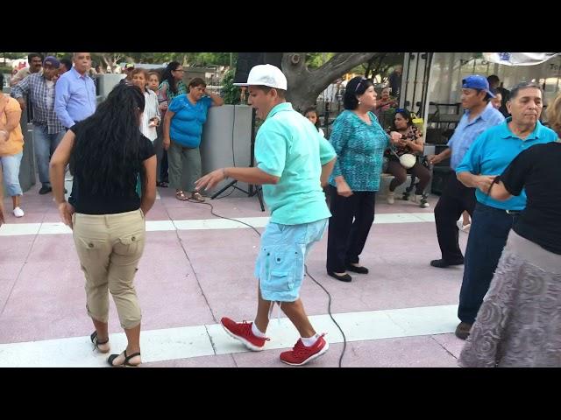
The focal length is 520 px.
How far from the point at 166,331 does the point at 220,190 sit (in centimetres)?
417

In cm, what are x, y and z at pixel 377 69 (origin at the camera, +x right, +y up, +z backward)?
(215, 312, -1157)

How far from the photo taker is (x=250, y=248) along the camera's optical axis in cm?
543

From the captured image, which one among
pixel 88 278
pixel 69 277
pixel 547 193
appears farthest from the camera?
pixel 69 277

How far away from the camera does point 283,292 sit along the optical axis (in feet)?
9.82

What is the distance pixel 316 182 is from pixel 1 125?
13.4ft

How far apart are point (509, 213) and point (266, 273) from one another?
1.59m

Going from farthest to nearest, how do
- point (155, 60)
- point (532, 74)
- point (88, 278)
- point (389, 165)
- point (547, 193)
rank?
point (155, 60)
point (532, 74)
point (389, 165)
point (88, 278)
point (547, 193)

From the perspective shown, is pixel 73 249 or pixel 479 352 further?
pixel 73 249

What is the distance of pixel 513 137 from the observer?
3240mm

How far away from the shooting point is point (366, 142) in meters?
4.45

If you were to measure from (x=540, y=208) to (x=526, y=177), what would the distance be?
0.59ft

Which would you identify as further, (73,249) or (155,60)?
(155,60)

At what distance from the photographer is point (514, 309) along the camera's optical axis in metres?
2.58

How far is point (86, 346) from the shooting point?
3350 millimetres

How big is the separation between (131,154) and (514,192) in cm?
201

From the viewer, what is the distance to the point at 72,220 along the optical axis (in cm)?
299

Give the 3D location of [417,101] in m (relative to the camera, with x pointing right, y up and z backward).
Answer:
(2.31, 1.84, -8.79)

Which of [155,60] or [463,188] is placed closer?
[463,188]

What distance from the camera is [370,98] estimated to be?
433cm

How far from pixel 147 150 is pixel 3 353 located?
1601 mm

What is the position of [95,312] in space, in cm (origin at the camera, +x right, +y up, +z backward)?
(-110, -61, -310)

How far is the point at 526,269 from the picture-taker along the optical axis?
2496 mm
